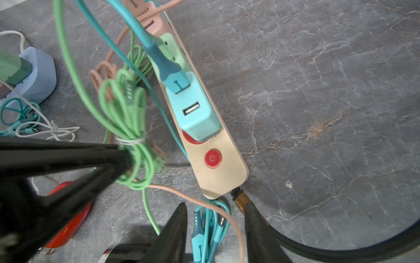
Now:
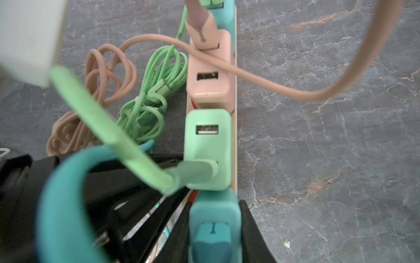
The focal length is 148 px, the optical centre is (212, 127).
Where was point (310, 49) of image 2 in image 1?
[301, 10]
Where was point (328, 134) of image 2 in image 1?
[326, 80]
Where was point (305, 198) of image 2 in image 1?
[305, 141]
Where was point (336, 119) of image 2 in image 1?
[333, 65]
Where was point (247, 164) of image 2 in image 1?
[246, 117]
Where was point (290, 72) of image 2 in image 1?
[282, 34]
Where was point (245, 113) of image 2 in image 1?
[243, 75]
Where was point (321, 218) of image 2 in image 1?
[324, 159]
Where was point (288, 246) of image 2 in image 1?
[290, 186]
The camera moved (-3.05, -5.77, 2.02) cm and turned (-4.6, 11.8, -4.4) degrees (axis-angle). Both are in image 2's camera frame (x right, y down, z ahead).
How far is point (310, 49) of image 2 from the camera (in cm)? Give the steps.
In image 1: (301, 10)
Lens distortion: small, but non-square pixels can throw off triangulation
Depth ≈ 16.8 cm
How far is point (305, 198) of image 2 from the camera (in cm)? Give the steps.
In image 1: (305, 141)
Lens distortion: small, but non-square pixels can throw off triangulation
Depth ≈ 14.4 cm
